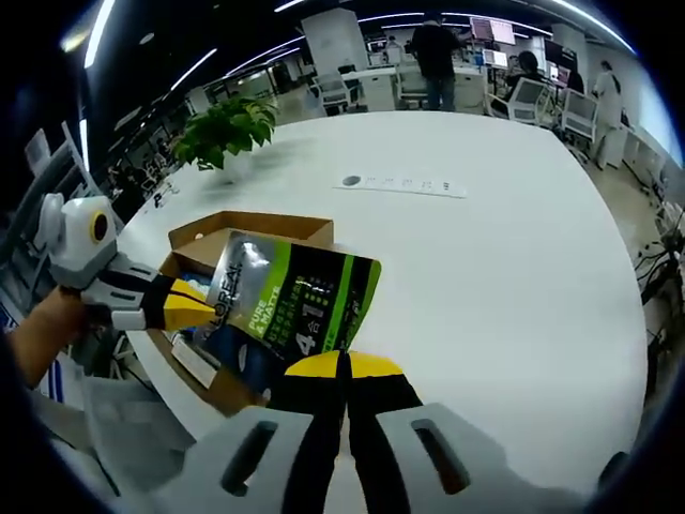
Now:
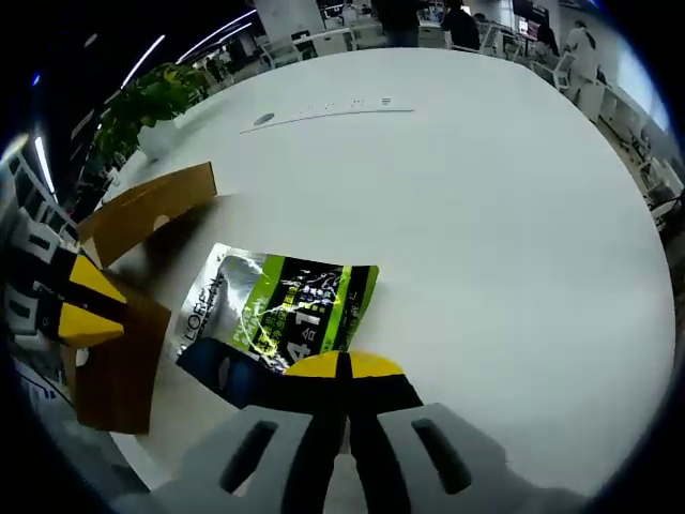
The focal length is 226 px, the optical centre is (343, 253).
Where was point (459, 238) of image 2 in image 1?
[486, 291]
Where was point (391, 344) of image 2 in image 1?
[451, 341]
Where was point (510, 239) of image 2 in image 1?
[512, 293]
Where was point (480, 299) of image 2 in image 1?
[493, 322]
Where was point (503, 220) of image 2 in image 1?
[510, 282]
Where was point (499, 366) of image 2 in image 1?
[501, 355]
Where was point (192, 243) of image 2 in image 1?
hidden
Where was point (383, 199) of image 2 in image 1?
[448, 266]
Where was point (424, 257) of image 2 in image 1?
[468, 300]
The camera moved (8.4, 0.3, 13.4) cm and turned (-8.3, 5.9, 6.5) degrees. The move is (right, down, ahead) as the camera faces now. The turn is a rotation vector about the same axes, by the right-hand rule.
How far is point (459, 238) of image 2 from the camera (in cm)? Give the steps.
In image 1: (486, 291)
Lens distortion: too large to triangulate
Estimated depth ≈ 14.3 cm
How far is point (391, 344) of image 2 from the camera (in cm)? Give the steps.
In image 1: (451, 341)
Lens distortion: too large to triangulate
Estimated depth ≈ 12.1 cm
